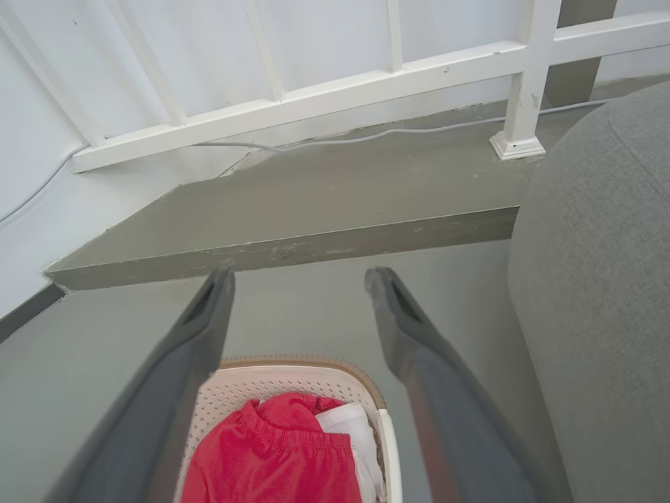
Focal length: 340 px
> distance camera pixel <407, 103>
Reply in plain English.
Maybe 77.9 centimetres.
> What distance separates pixel <477, 216> from the camera? Reply in plain English.
Maybe 58.4 centimetres.
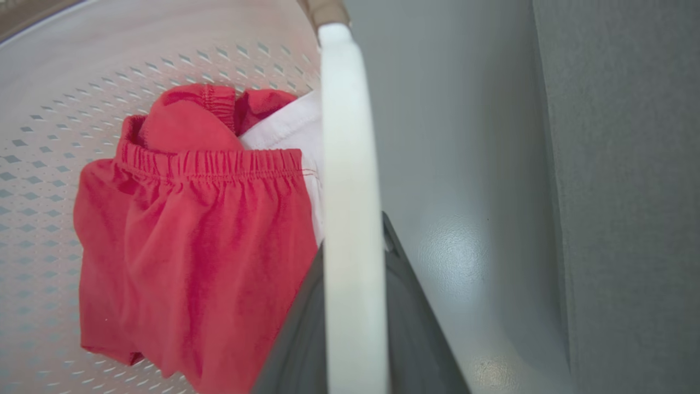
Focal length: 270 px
> distance camera pixel <149, 183>
Reply in plain English.
Maybe 15.2 centimetres.
> What distance separates pixel <193, 193> from the camera? Reply in plain English.
Maybe 14.4 centimetres.
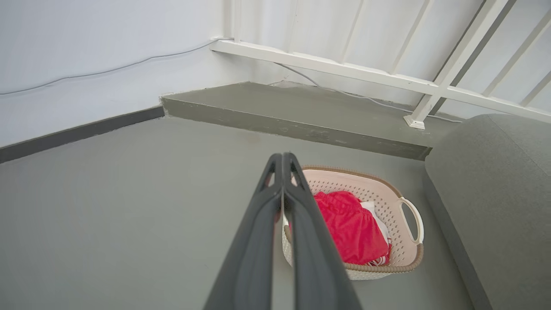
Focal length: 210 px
> distance camera pixel <503, 165>
Reply in plain English.
Maybe 42.6 centimetres.
> What distance separates pixel <78, 289> from the camera? Reply in plain English.
Maybe 38.2 centimetres.
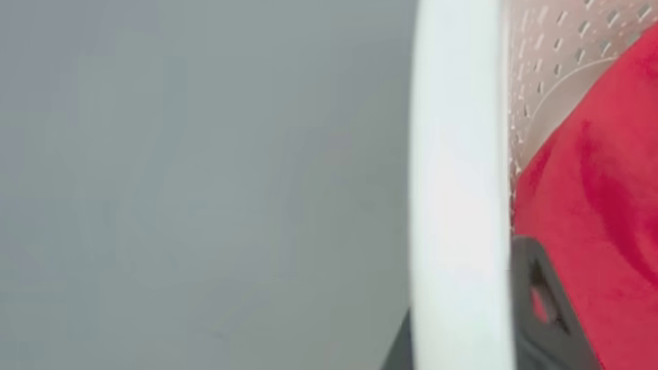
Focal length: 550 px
> distance camera pixel <280, 319>
Reply in plain English.
Maybe 21.2 centimetres.
> What distance separates pixel <207, 81> from the camera? Reply in plain English.
Maybe 23.3 centimetres.
